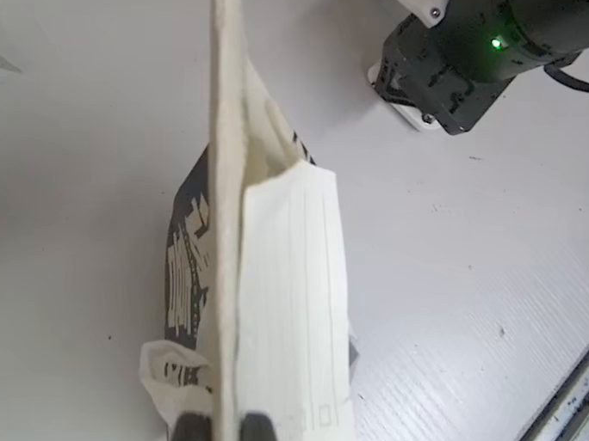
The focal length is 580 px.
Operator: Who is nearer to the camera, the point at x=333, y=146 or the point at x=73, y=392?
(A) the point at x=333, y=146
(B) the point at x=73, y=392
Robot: (B) the point at x=73, y=392
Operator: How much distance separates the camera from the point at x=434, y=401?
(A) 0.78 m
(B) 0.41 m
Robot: (B) 0.41 m
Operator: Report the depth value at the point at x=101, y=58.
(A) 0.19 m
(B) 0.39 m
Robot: (B) 0.39 m
